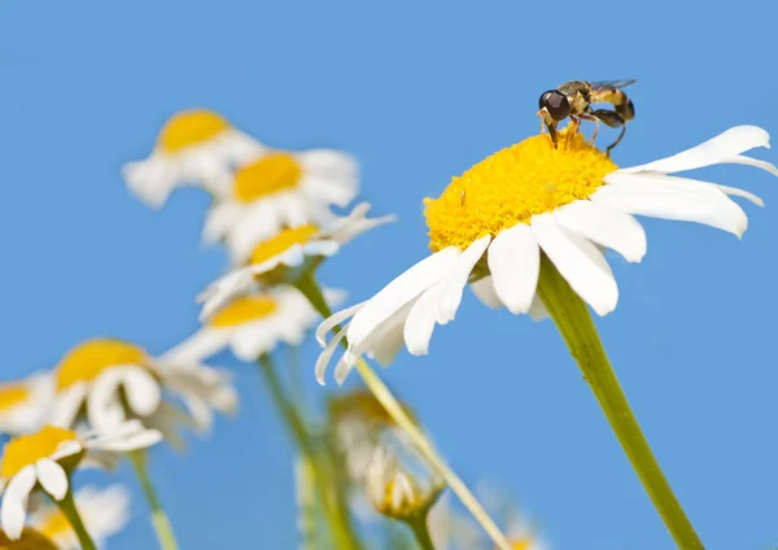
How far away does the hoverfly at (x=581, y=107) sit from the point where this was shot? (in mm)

150 mm.

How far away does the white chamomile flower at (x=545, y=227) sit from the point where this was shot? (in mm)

128 mm.

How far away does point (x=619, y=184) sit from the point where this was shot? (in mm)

131 mm.

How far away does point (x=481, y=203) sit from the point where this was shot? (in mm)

133 mm.

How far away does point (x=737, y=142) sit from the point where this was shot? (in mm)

130 mm.

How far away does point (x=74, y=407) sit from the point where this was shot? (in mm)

217 mm.

